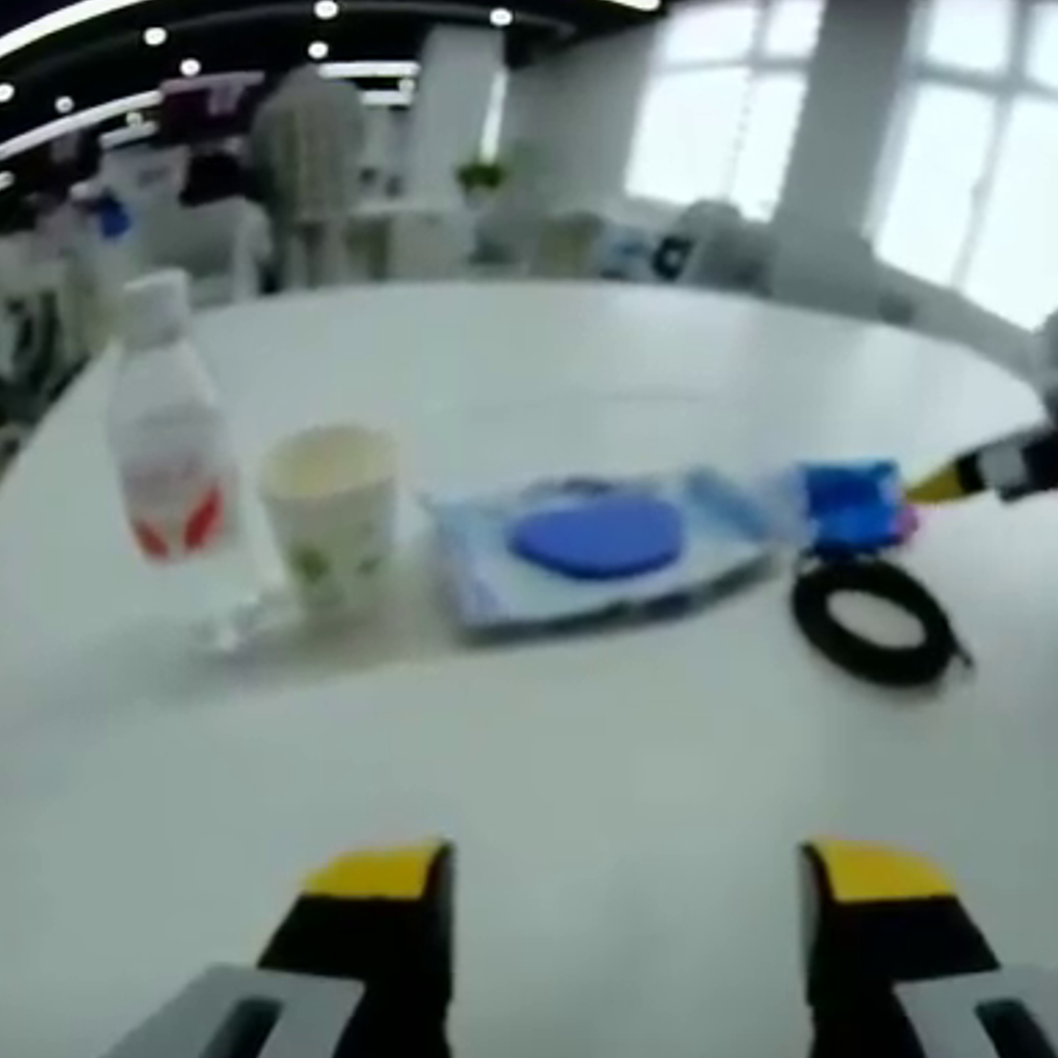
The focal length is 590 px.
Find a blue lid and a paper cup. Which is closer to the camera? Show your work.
Blue lid: pixel (599, 544), depth ~ 32.0 cm
Paper cup: pixel (334, 513), depth ~ 21.3 cm
Compare the depths: 21.3 < 32.0
Answer: paper cup
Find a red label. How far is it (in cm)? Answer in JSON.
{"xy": [196, 524], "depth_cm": 18.7}
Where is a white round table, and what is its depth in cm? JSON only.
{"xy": [544, 786], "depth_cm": 21.7}
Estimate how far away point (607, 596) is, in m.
0.292
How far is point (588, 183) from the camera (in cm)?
399.4
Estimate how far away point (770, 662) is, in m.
0.292
